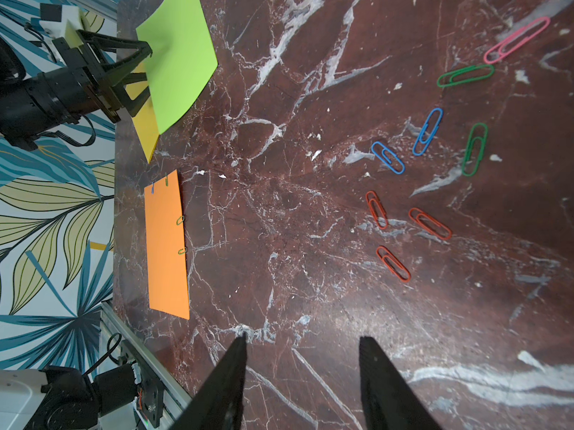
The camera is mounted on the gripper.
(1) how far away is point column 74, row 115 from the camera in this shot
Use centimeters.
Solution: approximately 35.5 cm
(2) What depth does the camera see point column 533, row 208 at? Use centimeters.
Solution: approximately 11.8 cm
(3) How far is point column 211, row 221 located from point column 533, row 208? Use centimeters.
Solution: approximately 30.9 cm
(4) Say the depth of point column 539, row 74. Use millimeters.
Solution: approximately 116 mm
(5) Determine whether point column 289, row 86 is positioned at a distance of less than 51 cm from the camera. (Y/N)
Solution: Y
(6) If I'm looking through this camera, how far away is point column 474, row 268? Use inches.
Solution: approximately 5.3 in
